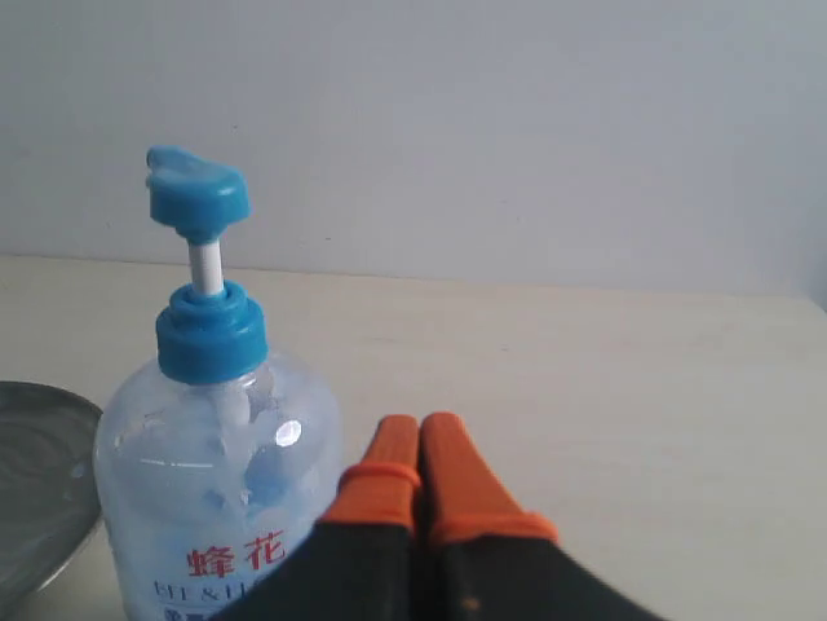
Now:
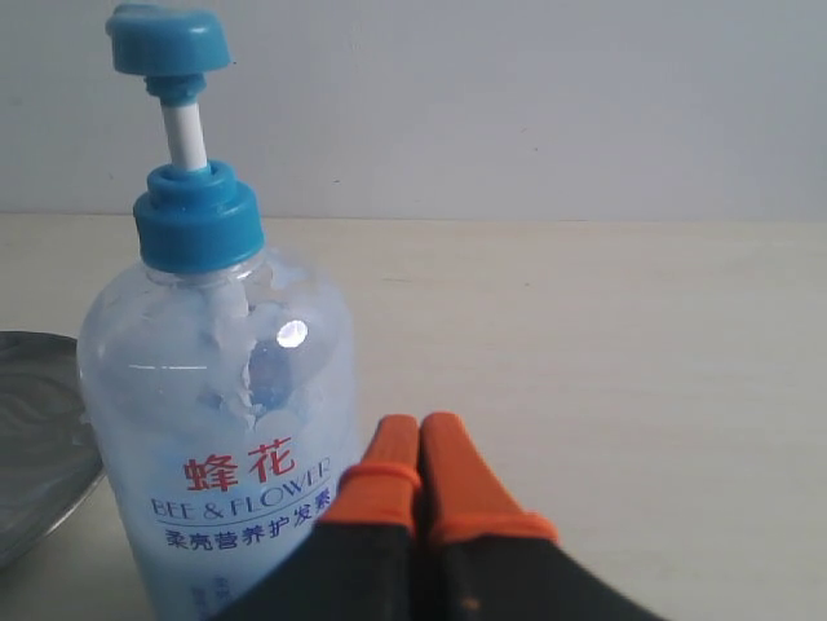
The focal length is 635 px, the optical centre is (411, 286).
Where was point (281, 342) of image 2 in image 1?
[278, 441]
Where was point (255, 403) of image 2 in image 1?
[253, 501]
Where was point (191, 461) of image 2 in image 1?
[194, 551]
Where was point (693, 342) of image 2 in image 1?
[656, 415]
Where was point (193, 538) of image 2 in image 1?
[189, 617]
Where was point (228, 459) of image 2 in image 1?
[226, 550]
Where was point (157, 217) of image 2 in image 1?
[176, 337]
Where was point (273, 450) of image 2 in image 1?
[267, 542]
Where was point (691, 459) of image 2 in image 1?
[649, 534]
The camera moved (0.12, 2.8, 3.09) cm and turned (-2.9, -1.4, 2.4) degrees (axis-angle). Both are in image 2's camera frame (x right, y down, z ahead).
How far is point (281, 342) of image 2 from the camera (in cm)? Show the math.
Match in image 1: (278, 441)
Lens distortion: small
Without the rotation = (278, 441) rotated by (2.9, 1.4, -2.4) degrees = (301, 412)
Shift in y = 412 - 342 = 70 px
Pixels from centre = 412 - 286 = 126 px
Depth = (focal length * move down - pixels from centre * move ahead) / shift = (635 * 2.8 - 126 * 3.09) / 70 = (1778 - 389.34) / 70 = 1388.66 / 70 = 19.8 cm
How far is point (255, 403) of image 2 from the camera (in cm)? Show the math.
Match in image 1: (253, 501)
Lens distortion: small
Without the rotation = (253, 501) rotated by (2.9, 1.4, -2.4) degrees = (280, 471)
Shift in y = 471 - 403 = 68 px
Pixels from centre = 471 - 286 = 185 px
Depth = (focal length * move down - pixels from centre * move ahead) / shift = (635 * 2.8 - 185 * 3.09) / 68 = (1778 - 571.65) / 68 = 1206.35 / 68 = 17.7 cm
